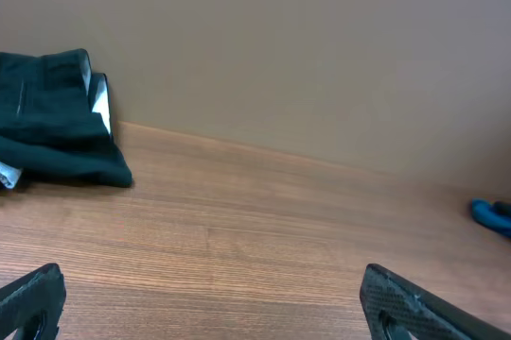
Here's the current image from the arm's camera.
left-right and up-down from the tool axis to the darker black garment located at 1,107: left: 29.0cm; down: 3.1cm
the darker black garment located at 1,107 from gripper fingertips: 44.5cm
